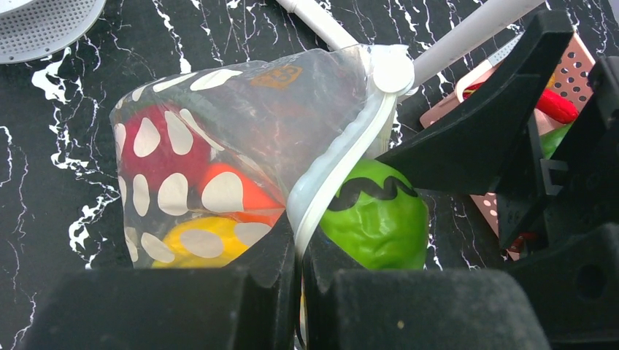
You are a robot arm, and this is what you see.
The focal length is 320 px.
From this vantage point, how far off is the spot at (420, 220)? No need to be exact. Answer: About 15 cm.
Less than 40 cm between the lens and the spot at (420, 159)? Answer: Yes.
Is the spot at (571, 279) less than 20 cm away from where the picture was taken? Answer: Yes.
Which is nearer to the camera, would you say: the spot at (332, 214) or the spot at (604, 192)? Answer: The spot at (604, 192).
